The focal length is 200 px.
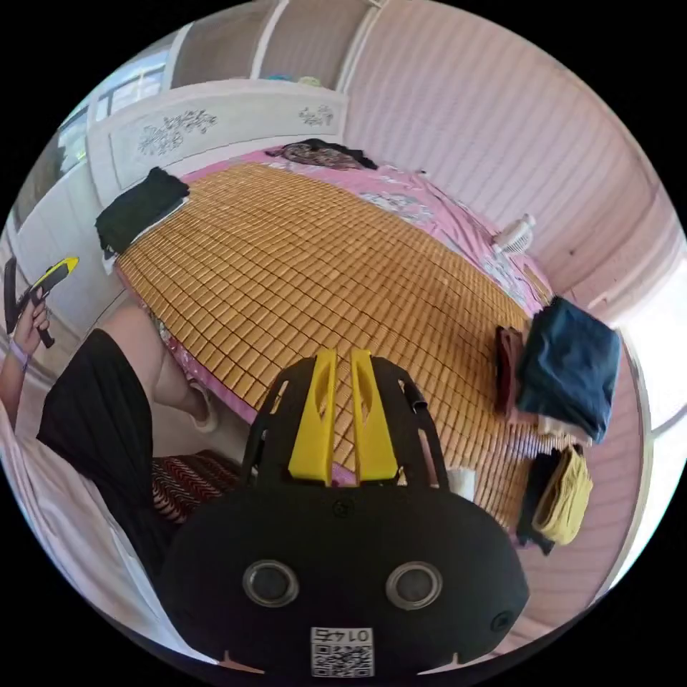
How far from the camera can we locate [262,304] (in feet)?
1.285

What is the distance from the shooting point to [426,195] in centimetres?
104.5

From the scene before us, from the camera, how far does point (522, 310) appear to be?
27.14 inches

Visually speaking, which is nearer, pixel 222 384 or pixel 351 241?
pixel 222 384

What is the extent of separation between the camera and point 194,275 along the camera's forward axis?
38.2 cm

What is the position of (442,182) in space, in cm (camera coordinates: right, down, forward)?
(88.0, -150.2, 129.0)

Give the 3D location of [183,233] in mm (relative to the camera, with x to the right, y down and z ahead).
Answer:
(-494, -359, 433)

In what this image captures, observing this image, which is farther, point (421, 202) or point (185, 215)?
point (421, 202)

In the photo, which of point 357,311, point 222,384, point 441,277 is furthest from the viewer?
point 441,277

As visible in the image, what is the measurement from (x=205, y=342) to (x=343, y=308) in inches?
11.50

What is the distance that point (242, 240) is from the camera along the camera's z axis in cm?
46.1

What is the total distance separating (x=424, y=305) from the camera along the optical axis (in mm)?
509

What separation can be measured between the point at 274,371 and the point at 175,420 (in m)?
0.842

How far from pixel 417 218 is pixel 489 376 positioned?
761mm

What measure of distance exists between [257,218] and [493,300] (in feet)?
2.913

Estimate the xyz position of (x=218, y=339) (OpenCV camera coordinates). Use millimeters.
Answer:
(-240, -21, 338)

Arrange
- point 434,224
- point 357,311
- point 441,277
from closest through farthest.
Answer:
point 357,311 → point 441,277 → point 434,224

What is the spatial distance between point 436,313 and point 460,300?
149mm

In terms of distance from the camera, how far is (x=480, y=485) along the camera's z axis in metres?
0.325

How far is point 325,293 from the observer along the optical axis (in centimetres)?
44.1

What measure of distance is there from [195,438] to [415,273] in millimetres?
1118

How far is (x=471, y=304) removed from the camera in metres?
0.578

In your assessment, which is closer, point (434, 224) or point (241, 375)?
point (241, 375)
